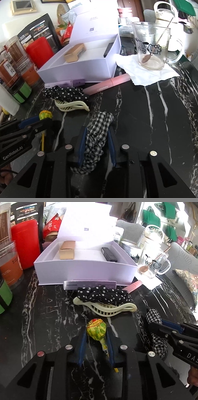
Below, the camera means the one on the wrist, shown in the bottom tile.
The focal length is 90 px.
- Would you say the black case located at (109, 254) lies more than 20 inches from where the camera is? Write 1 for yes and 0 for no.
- 0
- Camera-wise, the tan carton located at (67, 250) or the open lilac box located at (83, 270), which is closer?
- That would be the open lilac box.
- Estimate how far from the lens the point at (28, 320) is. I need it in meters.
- Around 0.126 meters.
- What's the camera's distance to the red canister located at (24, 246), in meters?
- Looks like 0.159 meters.
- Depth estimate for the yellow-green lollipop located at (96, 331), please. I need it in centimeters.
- Somewhere near 10.8 centimeters.
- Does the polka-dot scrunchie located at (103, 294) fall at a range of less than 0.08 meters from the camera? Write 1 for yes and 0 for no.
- 0
